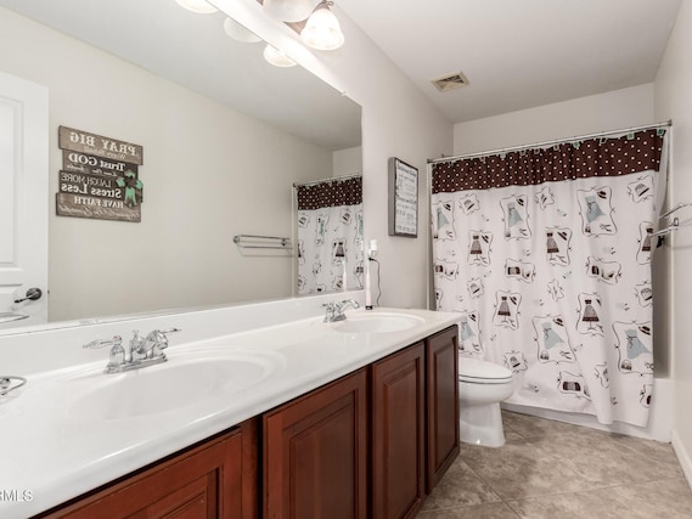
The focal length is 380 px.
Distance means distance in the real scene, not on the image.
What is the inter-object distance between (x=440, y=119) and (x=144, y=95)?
8.52 feet

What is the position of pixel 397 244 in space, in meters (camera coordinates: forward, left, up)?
(2.47, -0.33, 0.09)

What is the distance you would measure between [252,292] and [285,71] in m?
0.96

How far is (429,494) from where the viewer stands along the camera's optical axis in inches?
62.5

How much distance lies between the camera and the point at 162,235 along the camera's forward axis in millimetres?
1151

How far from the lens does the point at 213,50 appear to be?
52.4 inches

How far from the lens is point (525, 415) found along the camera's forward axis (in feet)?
8.65

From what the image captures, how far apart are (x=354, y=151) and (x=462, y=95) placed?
1373 mm

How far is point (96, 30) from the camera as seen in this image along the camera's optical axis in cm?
101

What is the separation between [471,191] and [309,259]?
156cm

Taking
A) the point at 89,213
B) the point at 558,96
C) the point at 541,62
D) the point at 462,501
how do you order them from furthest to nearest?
the point at 558,96 → the point at 541,62 → the point at 462,501 → the point at 89,213

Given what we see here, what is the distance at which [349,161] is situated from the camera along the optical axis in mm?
1985

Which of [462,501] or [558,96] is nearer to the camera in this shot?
[462,501]

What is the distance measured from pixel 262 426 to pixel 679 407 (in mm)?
2382

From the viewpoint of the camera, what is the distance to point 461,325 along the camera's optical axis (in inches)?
111

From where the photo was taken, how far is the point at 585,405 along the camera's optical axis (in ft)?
7.96

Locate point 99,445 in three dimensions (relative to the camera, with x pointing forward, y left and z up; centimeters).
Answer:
(53, 35, -26)

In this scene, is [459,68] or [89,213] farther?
[459,68]

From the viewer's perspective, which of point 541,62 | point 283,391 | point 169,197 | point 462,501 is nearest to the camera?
point 283,391

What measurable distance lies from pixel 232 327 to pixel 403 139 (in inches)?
70.1

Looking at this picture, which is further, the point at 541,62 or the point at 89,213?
the point at 541,62

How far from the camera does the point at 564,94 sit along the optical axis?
2.87 metres

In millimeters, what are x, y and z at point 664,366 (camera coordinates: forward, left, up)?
(2421, -1987, -668)
